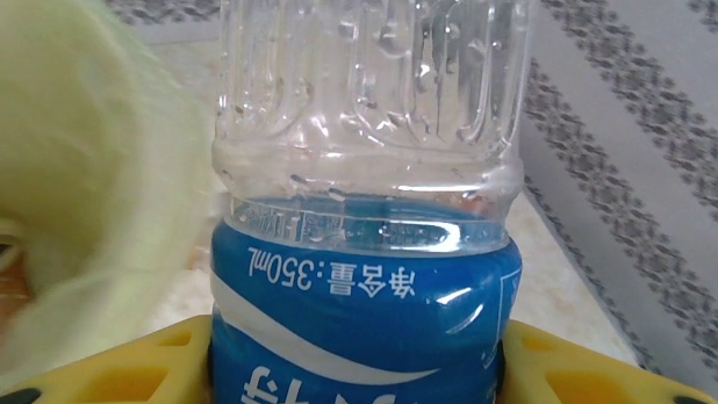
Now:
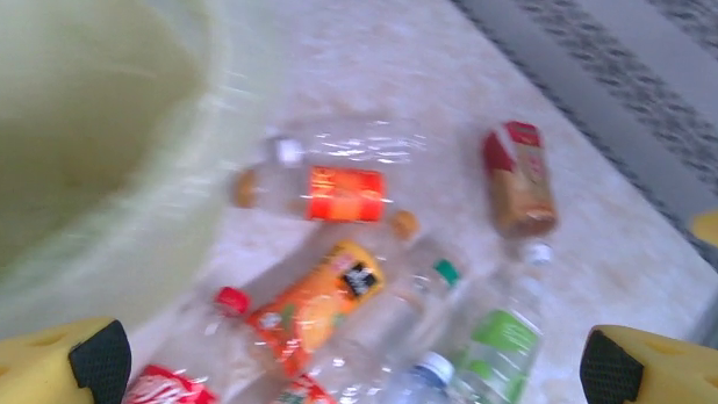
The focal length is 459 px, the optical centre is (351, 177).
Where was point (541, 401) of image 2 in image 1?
out of view
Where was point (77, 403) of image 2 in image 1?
on the gripper
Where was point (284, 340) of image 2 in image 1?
out of view
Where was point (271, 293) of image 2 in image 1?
hidden
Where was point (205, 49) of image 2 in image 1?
[123, 186]
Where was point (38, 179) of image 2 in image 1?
out of view
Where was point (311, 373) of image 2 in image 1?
out of view
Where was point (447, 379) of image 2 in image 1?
out of view
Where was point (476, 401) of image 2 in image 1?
out of view
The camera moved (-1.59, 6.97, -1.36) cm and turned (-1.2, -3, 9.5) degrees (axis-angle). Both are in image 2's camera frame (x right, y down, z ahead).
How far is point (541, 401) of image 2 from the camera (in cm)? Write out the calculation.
Match in image 1: out of view, so can't triangulate
Estimated depth: about 46.2 cm
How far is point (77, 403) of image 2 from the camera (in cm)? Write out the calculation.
Match in image 1: it moves with the camera, so can't triangulate
Estimated depth: about 7.8 cm
